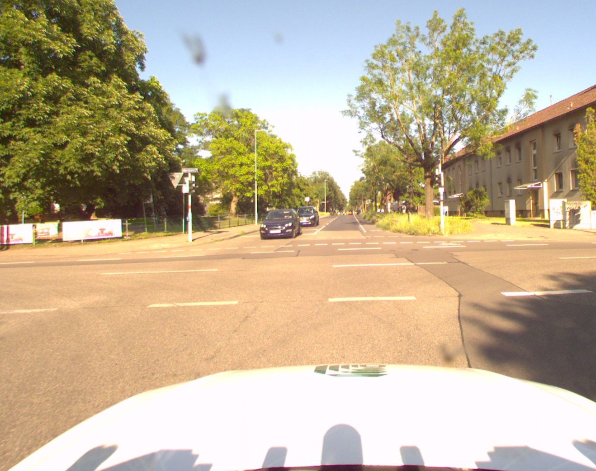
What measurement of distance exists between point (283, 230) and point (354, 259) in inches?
383

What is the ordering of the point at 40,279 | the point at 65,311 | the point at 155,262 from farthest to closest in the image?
1. the point at 155,262
2. the point at 40,279
3. the point at 65,311

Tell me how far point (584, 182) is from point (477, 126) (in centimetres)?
592

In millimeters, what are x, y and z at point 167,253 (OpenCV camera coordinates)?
(-4699, 590, 17055)

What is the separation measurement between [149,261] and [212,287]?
622 centimetres

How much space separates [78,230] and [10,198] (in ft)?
10.2

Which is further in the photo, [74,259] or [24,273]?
[74,259]

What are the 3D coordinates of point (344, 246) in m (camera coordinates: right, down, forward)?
(1.79, 0.36, 16.14)

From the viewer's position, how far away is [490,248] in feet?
44.3

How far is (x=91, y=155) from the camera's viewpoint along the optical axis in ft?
62.9

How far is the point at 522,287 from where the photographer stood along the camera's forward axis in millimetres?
7415

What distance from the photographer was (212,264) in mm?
12385

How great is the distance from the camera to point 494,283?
8.01 m

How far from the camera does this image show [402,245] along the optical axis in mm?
15709

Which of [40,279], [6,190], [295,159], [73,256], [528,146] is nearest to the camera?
[40,279]

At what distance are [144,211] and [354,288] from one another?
2287cm

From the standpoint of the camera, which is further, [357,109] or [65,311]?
[357,109]

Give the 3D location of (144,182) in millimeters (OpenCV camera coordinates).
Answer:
(-7737, -2781, 23396)

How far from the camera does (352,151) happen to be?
4470 centimetres

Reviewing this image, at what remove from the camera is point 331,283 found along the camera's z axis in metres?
8.65

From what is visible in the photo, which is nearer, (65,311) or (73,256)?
(65,311)

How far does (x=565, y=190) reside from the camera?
28443mm

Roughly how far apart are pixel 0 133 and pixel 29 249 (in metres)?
4.97
